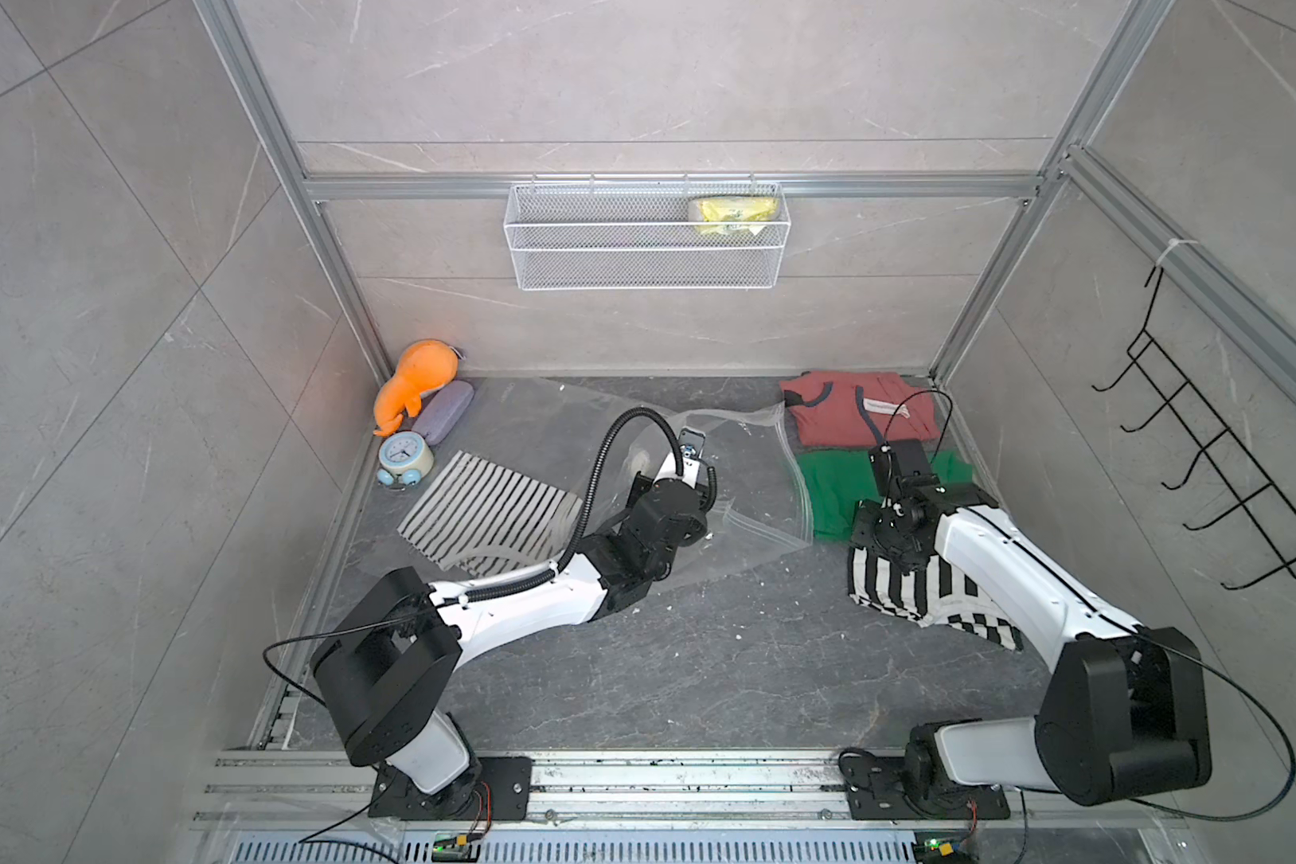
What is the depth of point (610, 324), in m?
1.177
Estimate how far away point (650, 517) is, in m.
0.610
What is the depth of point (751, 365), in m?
1.263
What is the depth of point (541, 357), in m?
1.248
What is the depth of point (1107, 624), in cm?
45.2
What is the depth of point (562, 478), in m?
1.067
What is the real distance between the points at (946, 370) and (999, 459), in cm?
23.0
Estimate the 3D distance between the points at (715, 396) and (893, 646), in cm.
55.6
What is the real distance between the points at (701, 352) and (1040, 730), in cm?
87.7
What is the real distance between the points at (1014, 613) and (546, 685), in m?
0.602
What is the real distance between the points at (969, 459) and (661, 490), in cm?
82.3
